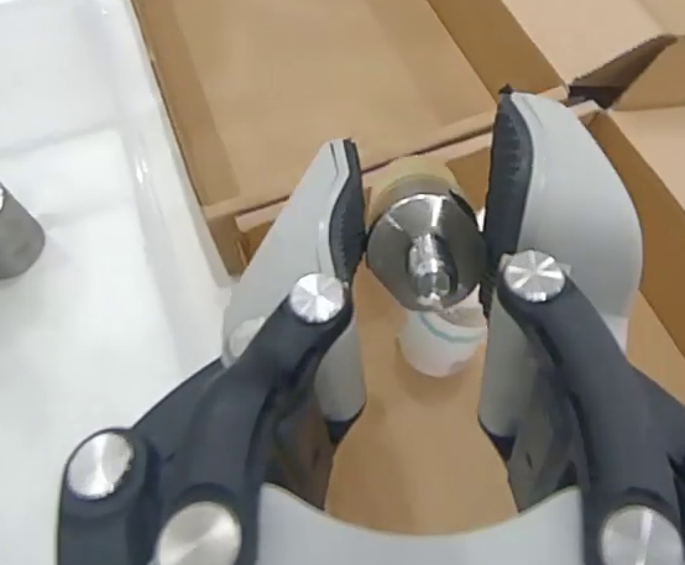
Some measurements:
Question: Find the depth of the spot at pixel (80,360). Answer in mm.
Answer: 335 millimetres

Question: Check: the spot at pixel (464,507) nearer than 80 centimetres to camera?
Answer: yes

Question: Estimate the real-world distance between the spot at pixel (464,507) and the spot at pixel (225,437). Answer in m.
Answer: 0.250 metres

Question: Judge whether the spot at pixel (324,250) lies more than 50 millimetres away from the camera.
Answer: yes

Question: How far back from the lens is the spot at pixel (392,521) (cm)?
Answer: 30.2 centimetres

